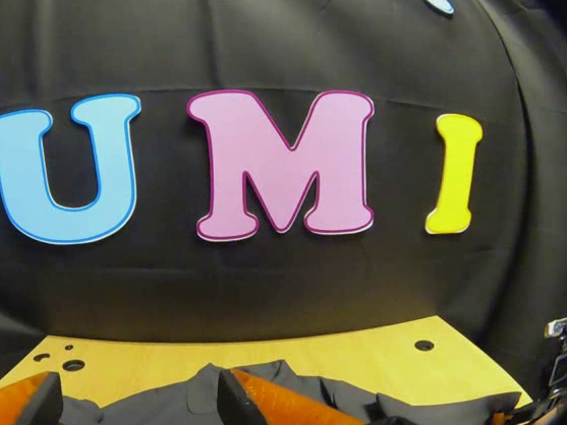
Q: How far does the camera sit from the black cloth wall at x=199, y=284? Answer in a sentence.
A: The depth of the black cloth wall at x=199, y=284 is 25.7in.
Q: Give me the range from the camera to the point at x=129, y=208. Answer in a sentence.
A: By my estimate, the point at x=129, y=208 is 21.7in from the camera.
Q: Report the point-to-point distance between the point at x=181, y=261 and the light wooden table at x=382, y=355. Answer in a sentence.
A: The distance separating the point at x=181, y=261 and the light wooden table at x=382, y=355 is roughly 20.8in.
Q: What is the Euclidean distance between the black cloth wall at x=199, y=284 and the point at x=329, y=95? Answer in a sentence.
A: Between the black cloth wall at x=199, y=284 and the point at x=329, y=95, the distance is 20.0in.
